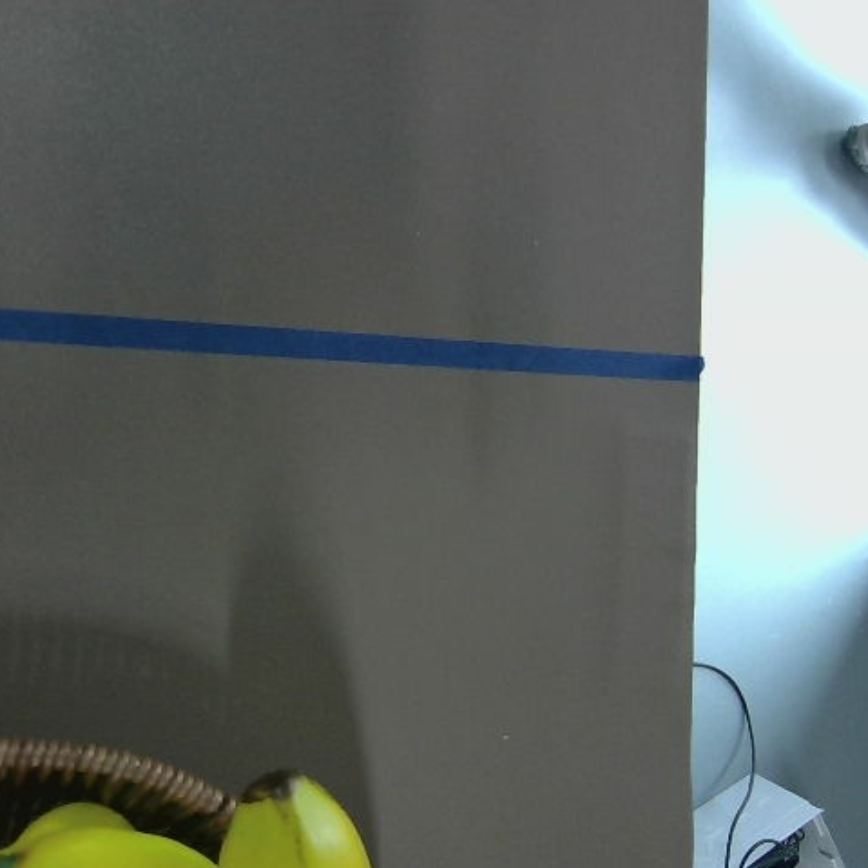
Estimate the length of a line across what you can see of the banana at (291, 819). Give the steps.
Physical span: about 3.0 cm
Edges: (232, 819), (350, 819)
Span in the image = 350 - 232 = 118 px
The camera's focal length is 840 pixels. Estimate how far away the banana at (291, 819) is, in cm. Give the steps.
Distance = focal length * physical span / span in the image = 840 * 3.0 / 118 = 21.4 cm
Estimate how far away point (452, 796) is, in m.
0.301
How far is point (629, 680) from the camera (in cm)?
32.0
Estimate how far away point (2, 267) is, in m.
0.267
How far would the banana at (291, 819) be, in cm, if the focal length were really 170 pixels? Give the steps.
Distance = focal length * physical span / span in the image = 170 * 3.0 / 118 = 4.3 cm
